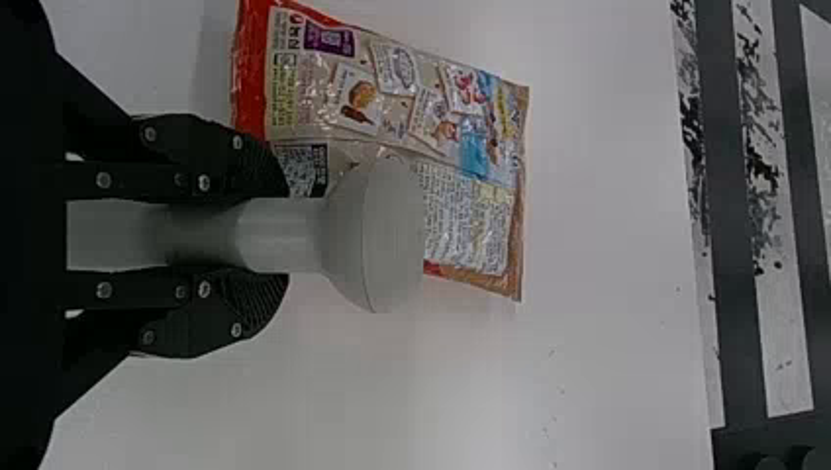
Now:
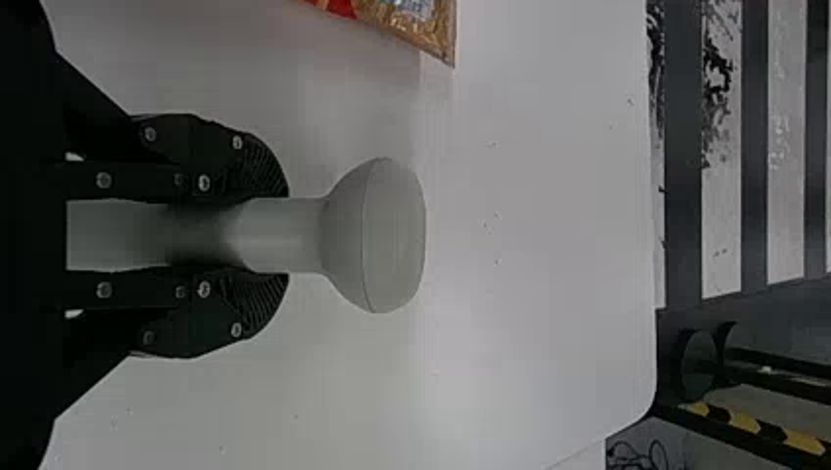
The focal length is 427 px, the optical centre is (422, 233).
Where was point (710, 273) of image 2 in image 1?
[775, 388]
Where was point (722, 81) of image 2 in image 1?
[768, 187]
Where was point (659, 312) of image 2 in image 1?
[717, 431]
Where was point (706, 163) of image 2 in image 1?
[759, 269]
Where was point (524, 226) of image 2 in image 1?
[581, 425]
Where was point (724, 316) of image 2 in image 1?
[796, 439]
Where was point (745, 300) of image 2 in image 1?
[820, 422]
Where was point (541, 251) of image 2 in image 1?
[598, 448]
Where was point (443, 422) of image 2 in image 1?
out of view
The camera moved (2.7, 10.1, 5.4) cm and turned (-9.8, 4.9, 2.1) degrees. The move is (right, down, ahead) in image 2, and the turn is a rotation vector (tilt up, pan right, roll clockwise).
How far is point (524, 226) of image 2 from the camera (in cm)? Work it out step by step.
In image 1: (581, 425)
Lens distortion: small
With the camera's turn undone = (581, 425) rotated by (9.8, -4.9, -2.1) degrees = (538, 334)
Shift in y = 334 - 226 = 108 px
Pixels from centre = 334 - 233 = 101 px
Depth = (focal length × move down - pixels from centre × move ahead) / shift = (427 × 10.1 - 101 × 5.4) / 108 = (4312.7 - 545.4) / 108 = 3767.3 / 108 = 34.9 cm
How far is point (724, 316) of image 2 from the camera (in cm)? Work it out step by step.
In image 1: (796, 439)
Lens distortion: small
With the camera's turn undone = (796, 439) rotated by (9.8, -4.9, -2.1) degrees = (722, 334)
Shift in y = 334 - 316 = 18 px
Pixels from centre = 334 - 233 = 101 px
Depth = (focal length × move down - pixels from centre × move ahead) / shift = (427 × 10.1 - 101 × 5.4) / 18 = (4312.7 - 545.4) / 18 = 3767.3 / 18 = 209.3 cm
